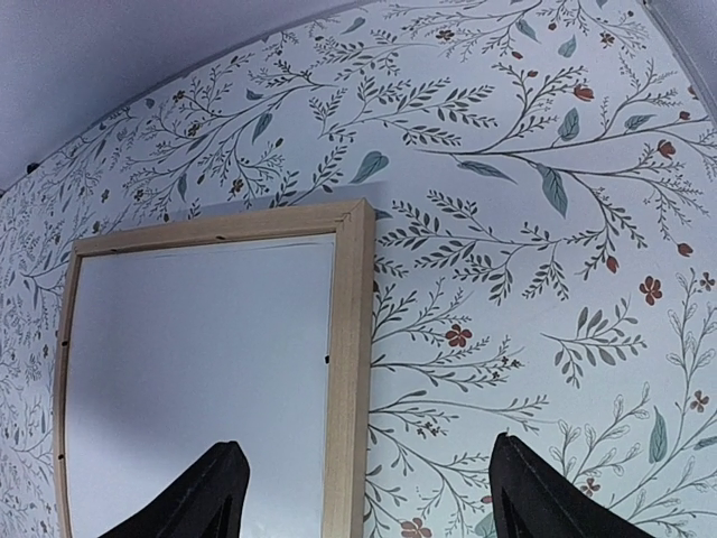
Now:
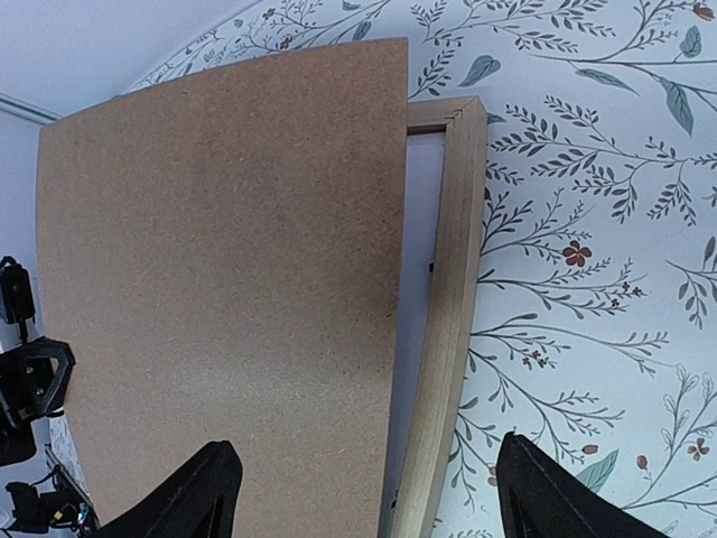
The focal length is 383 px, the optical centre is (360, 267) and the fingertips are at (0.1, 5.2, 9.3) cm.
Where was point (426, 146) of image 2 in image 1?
[319, 246]
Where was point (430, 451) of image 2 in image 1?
[344, 514]
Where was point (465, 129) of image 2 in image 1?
[352, 231]
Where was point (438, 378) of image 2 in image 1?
[342, 453]
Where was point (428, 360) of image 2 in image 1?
[332, 438]
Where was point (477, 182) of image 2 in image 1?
[366, 277]
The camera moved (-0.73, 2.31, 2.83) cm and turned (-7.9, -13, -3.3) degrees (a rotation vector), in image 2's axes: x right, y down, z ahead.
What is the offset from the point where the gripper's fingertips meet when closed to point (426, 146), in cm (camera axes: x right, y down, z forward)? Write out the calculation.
Same point in image 1: (319, 246)
Lens distortion: too large to triangulate
Estimated depth ≈ 21.1 cm
Right of the camera ≈ 3.8 cm
Down from the camera ≈ -7.0 cm
From the fingertips = (right, down, depth) − fingertips = (3.8, -7.0, 21.1) − (0.1, 5.2, 9.3) = (3.7, -12.2, 11.8) cm
Between the fingers? no
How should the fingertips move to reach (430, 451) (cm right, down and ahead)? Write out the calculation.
Same point in image 1: (344, 514)
Lens distortion: too large to triangulate
Estimated depth ≈ 17.7 cm
Right of the camera ≈ 3.6 cm
Down from the camera ≈ 9.3 cm
From the fingertips = (right, down, depth) − fingertips = (3.6, 9.3, 17.7) − (0.1, 5.2, 9.3) = (3.5, 4.1, 8.4) cm
Between the fingers? no
